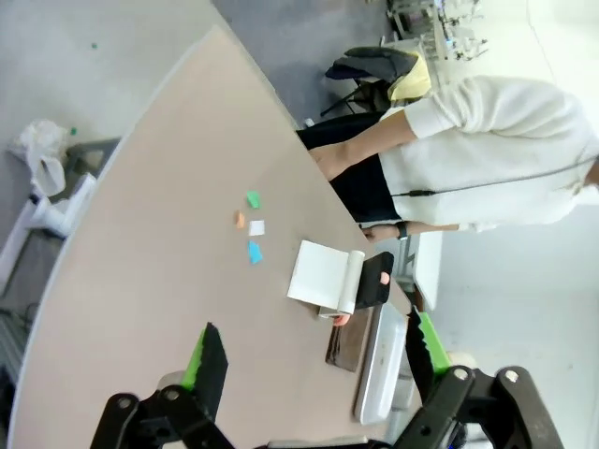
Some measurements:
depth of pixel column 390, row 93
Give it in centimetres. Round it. Close to 238cm.
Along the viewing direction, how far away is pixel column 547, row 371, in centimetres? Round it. Around 308cm.
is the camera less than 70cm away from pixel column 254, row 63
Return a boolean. False
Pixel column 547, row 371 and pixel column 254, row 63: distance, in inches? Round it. Approximately 168in.
